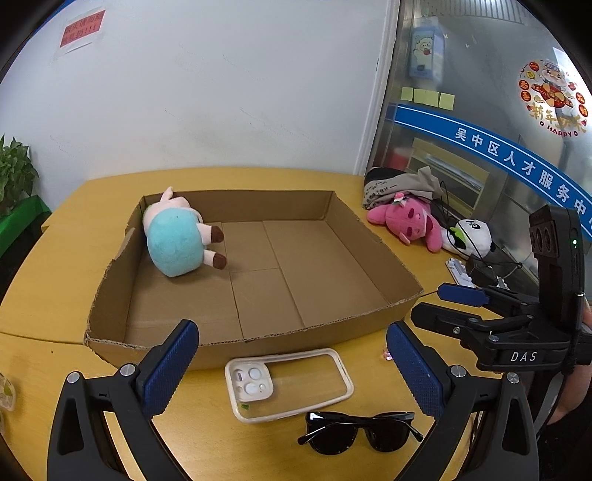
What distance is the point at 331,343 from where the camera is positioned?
28.5 centimetres

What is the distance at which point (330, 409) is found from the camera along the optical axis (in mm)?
220

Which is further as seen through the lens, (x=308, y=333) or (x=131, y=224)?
(x=131, y=224)

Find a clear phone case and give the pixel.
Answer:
(292, 385)

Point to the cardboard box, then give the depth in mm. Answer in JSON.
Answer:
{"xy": [381, 259], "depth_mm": 389}

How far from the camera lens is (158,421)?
16.5 centimetres

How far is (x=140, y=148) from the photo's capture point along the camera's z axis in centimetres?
68.0

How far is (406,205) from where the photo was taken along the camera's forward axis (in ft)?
1.785

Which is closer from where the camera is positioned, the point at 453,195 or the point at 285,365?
the point at 285,365

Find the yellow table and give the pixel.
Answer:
(67, 296)

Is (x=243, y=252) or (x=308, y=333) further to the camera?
(x=243, y=252)

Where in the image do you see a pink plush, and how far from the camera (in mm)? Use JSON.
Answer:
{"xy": [411, 224], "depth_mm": 538}

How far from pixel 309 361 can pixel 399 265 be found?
0.691ft

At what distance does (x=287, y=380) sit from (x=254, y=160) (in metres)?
0.872

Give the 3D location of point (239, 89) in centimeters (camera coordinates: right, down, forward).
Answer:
(-20.4, -63.6, 68.4)

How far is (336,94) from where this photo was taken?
80.4 cm

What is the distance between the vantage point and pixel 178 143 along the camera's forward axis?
2.409ft

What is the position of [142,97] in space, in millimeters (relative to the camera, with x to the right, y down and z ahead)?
(-563, -593, 556)

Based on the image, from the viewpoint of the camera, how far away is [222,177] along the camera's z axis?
76.0 centimetres

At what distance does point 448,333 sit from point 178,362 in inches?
6.11

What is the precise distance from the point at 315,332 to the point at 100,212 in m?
0.631

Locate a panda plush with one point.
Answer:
(470, 237)
